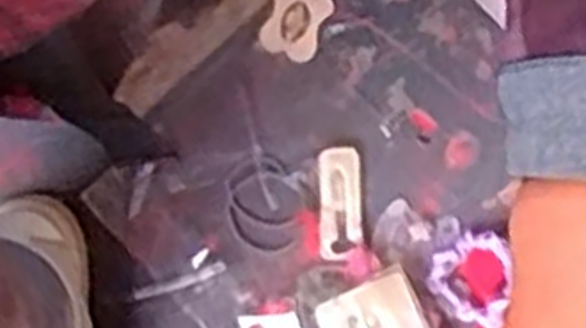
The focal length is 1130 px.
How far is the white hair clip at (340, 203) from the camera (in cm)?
78.1
